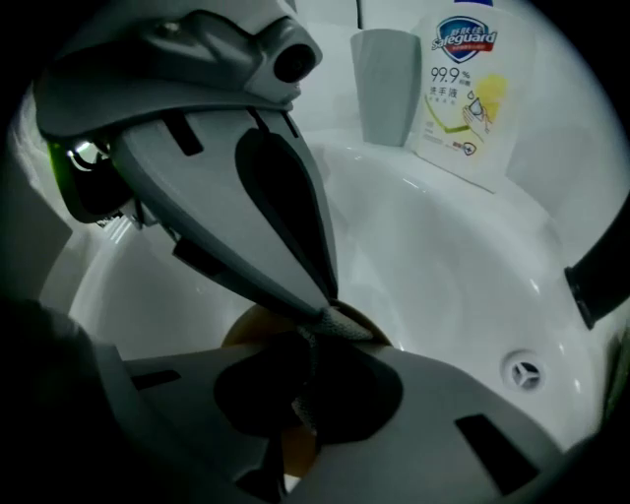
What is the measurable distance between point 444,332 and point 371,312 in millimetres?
70

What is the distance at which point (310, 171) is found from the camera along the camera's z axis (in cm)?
9.5

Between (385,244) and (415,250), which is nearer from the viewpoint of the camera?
(415,250)

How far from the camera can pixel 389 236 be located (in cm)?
13.0

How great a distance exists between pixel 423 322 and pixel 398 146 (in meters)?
0.180

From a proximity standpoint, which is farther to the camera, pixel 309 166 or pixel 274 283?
pixel 309 166

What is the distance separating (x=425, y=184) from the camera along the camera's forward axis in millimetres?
86

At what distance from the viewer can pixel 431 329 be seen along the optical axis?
0.303ft

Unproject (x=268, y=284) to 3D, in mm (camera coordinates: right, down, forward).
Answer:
(-19, 13, 58)

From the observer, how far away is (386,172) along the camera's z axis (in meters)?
0.111

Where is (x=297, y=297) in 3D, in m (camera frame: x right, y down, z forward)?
(-0.009, 0.022, 0.071)

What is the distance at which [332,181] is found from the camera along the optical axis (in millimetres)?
175

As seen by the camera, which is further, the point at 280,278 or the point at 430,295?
the point at 430,295

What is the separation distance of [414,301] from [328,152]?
183mm

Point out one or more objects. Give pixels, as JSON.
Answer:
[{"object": "grey patterned cloth", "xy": [346, 320]}, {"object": "yellowish-brown bowl", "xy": [249, 330]}]

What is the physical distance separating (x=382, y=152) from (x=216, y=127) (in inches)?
5.79

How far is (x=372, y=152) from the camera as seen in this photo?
12.9 centimetres

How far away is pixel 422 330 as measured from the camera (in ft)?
0.328
